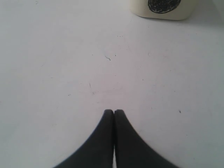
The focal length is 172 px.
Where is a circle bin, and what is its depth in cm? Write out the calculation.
Position in the image: (162, 8)
Opposite edges: (130, 10), (193, 10)
Size in the image = 193 - 130 = 63 px
Physical size ≈ 14.0 cm
Depth = focal length * physical size / size in the image = 172 * 14.0 / 63 = 38.2 cm
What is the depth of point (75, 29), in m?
0.365
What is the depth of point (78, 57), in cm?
30.9
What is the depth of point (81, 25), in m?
0.376
